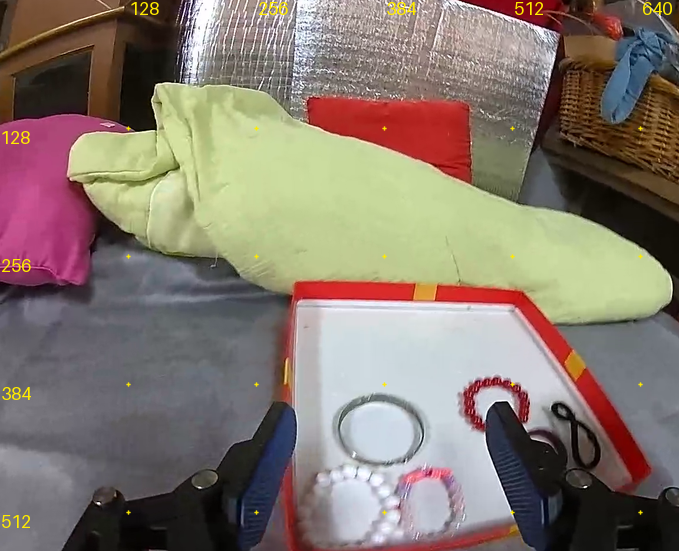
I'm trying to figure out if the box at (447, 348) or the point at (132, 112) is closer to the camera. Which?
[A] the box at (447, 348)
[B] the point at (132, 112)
A
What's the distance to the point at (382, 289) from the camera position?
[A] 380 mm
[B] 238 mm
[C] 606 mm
A
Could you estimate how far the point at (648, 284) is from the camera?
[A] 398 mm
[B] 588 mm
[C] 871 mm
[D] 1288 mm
A
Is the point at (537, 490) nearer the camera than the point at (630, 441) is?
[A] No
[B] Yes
B
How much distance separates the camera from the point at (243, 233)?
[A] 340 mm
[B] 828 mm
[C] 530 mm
A
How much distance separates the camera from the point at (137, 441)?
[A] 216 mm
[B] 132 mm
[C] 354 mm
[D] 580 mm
A
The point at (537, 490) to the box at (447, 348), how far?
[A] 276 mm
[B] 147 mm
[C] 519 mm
A
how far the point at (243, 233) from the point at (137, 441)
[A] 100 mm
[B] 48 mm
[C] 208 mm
C
